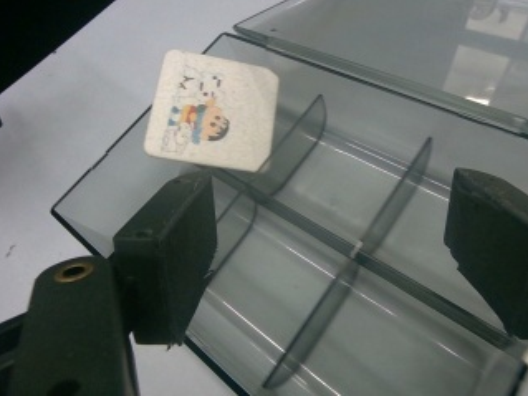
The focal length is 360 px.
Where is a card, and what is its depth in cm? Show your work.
Pixel: (214, 103)
Endpoints: (154, 101), (274, 121)
Span in the image = √((274 - 154)² + (121 - 101)²) = 122 px
Physical span ≈ 5.6 cm
Distance from the camera = focal length × physical span / span in the image = 360 × 5.6 / 122 = 16.5 cm
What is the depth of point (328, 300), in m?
0.153
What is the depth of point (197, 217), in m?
0.087
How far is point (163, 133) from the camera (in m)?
0.163
